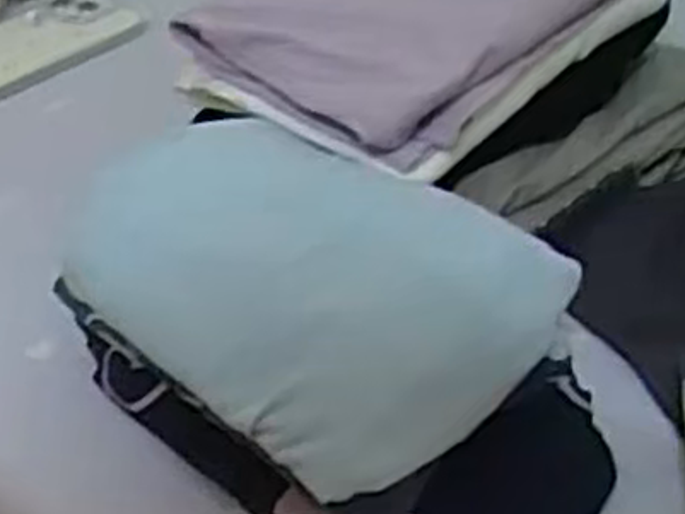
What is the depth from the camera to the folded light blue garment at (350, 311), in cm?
53.5
